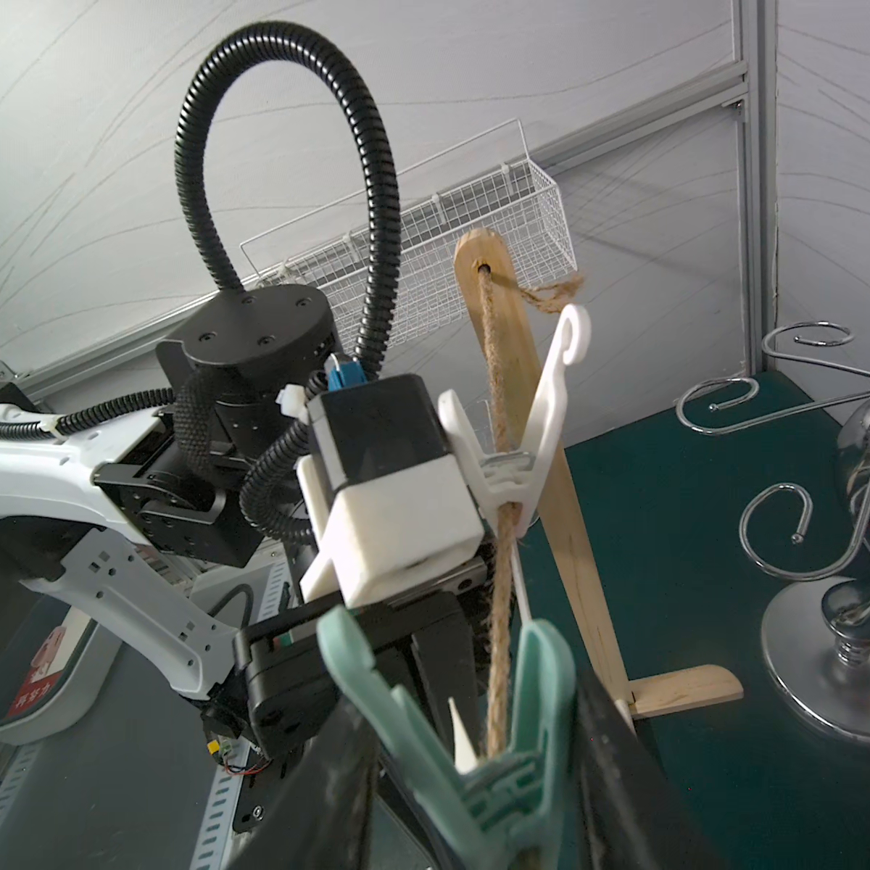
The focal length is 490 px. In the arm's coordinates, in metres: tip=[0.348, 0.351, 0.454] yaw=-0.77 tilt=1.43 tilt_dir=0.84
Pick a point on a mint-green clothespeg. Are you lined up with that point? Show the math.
Mint-green clothespeg: at (494, 810)
Spot straight below the gripper: below the picture
Gap right in the picture ≈ 0.006 m
Gap up in the picture ≈ -0.019 m (measured parallel to the ground, though from here the point appears above the landing spot)
Picture right, in the arm's axes = (cos(yaw), sin(yaw)) = (cos(-0.77), sin(-0.77)) = (0.718, -0.696)
Picture up, in the arm's axes = (-sin(yaw), cos(yaw)) = (0.696, 0.718)
Move = gap right * picture right + gap up * picture up = 0.006 * (0.718, -0.696) + (-0.019) * (0.696, 0.718) = (-0.009, -0.018) m
New position = tip + move = (0.348, 0.351) + (-0.009, -0.018) = (0.339, 0.333) m
Distance to move = sqrt((-0.009)^2 + (-0.018)^2) = 0.02012 m
Lined up (within 0.02 m)? 0.02012 >= 0.02, so no
